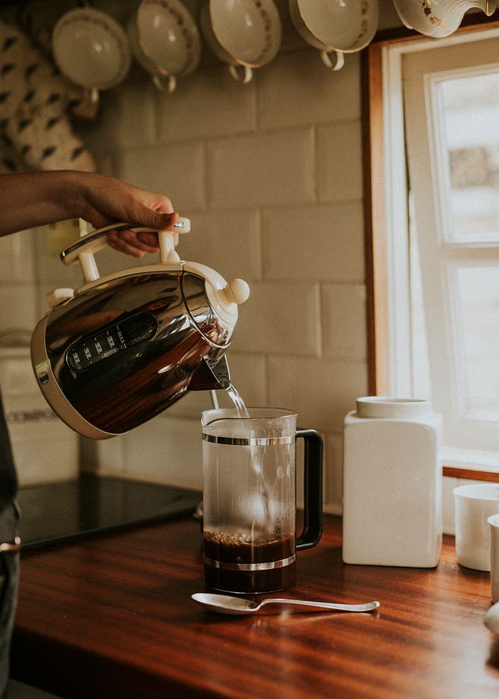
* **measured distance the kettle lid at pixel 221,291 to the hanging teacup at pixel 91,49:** 50.3 cm
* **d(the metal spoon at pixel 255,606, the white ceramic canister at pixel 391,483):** 21.6 cm
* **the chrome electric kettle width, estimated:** 22.8 cm
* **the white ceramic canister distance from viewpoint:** 125.8 cm
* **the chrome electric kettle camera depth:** 117.5 cm
